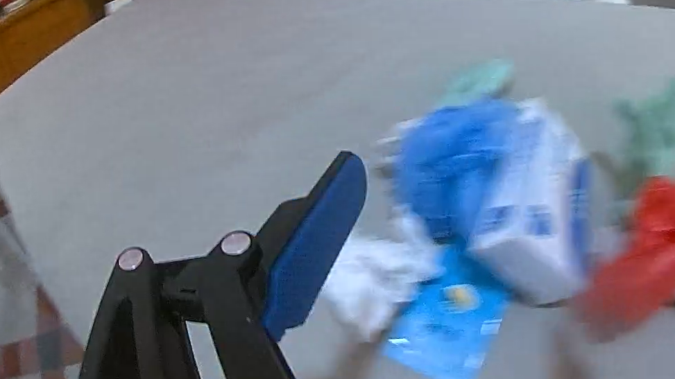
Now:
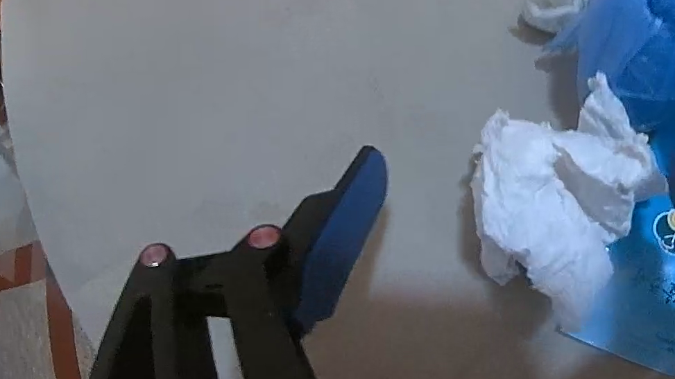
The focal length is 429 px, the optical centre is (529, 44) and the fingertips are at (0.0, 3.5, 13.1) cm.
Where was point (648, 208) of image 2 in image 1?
[434, 285]
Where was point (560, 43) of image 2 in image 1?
[396, 180]
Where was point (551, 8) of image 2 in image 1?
[388, 156]
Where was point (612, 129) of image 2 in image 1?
[409, 237]
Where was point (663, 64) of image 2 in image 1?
[435, 197]
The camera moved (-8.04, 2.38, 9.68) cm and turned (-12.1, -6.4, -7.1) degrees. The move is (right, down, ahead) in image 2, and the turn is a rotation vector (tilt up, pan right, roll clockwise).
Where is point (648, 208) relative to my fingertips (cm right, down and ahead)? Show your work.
Same point in image 1: (434, 285)
Lens distortion: too large to triangulate
Depth ≈ 13.7 cm
Right of the camera ≈ 4.1 cm
Down from the camera ≈ 5.7 cm
Offset = (right, down, depth) − fingertips = (4.1, 5.7, 13.7) − (0.0, 3.5, 13.1) = (4.1, 2.2, 0.6) cm
Between the fingers? no
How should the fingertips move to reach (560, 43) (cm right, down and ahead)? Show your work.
Same point in image 1: (396, 180)
Lens distortion: too large to triangulate
Depth ≈ 20.2 cm
Right of the camera = (x − centre x) × depth ÷ focal length = (560 − 529) × 20.2 ÷ 429 = 1.5 cm
Down from the camera = (y − centre y) × depth ÷ focal length = (43 − 44) × 20.2 ÷ 429 = 0.0 cm
Offset = (right, down, depth) − fingertips = (1.5, 0.0, 20.2) − (0.0, 3.5, 13.1) = (1.5, -3.5, 7.1) cm
Between the fingers? no
